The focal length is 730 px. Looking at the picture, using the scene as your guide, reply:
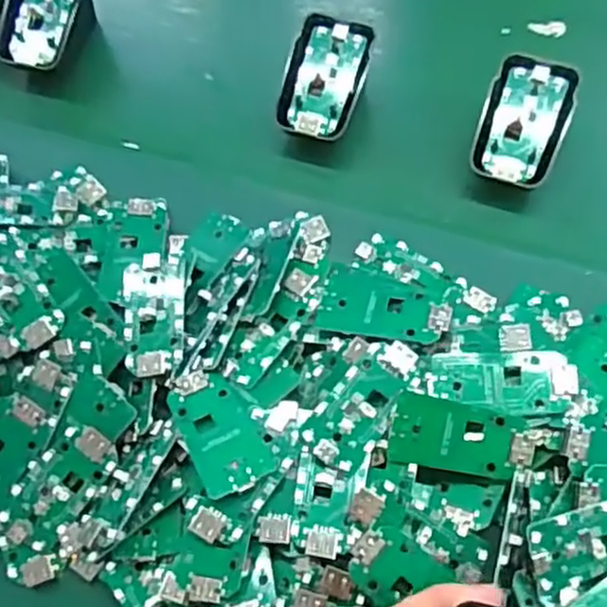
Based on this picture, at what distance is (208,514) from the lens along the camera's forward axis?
0.312 metres

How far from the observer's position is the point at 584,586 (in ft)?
0.983

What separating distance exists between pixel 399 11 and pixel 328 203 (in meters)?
0.155

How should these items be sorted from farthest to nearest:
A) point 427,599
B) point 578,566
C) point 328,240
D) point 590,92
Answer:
1. point 590,92
2. point 328,240
3. point 578,566
4. point 427,599

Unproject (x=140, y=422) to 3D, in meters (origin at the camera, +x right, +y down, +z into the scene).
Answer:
(-0.077, 0.057, 0.344)

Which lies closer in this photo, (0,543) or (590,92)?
(0,543)

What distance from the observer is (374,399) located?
0.336 metres

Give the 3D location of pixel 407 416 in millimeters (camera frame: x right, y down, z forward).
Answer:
(47, 51, 323)

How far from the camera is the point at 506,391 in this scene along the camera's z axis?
12.78 inches

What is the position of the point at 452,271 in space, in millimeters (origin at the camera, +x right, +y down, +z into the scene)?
(78, -16, 384)

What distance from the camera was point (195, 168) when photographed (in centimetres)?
43.3

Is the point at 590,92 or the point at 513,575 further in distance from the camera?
the point at 590,92

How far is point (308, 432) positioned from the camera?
325mm

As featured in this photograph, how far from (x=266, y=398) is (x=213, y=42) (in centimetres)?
25.5

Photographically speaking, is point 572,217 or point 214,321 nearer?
point 214,321

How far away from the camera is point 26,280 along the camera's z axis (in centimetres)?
37.0

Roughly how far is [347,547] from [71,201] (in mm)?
236

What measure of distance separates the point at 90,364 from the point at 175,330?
0.147 feet

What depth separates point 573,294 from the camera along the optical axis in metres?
0.370

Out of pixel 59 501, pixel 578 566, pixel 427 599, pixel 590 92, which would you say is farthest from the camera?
pixel 590 92

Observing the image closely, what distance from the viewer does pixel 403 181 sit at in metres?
0.430

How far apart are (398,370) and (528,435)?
0.212 feet

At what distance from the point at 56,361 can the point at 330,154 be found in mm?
199
